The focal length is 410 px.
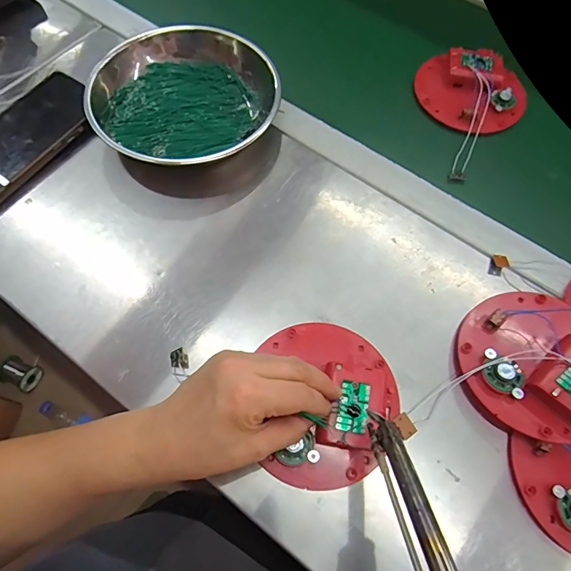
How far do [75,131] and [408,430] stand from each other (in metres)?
0.421

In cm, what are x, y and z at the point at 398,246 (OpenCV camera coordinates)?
(10.6, -3.7, 38.9)

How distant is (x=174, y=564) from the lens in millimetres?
377

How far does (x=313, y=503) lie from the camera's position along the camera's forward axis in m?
0.410

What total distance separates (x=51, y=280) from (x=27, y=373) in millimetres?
825

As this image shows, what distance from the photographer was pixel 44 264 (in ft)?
1.212

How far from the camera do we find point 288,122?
0.451 metres

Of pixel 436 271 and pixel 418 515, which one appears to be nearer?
pixel 418 515

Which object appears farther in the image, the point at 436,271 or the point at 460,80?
the point at 460,80

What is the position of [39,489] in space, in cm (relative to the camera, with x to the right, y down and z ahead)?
(-15.8, 13.1, 26.7)

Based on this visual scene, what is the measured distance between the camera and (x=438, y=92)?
0.479 meters

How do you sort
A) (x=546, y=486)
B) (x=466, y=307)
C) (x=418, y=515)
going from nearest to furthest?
(x=418, y=515)
(x=546, y=486)
(x=466, y=307)

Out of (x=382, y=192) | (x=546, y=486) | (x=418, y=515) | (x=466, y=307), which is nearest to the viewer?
(x=418, y=515)

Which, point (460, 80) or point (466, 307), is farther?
point (460, 80)

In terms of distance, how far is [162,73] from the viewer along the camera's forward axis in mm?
459

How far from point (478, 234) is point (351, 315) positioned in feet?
0.514

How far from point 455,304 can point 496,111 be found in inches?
9.76

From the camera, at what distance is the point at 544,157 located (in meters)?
0.448

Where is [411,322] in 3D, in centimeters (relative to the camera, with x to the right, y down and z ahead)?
(10.8, 3.2, 35.5)

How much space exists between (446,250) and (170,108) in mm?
312

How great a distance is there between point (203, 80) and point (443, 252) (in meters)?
0.317

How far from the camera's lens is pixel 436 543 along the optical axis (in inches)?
8.00

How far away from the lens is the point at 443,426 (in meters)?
0.327
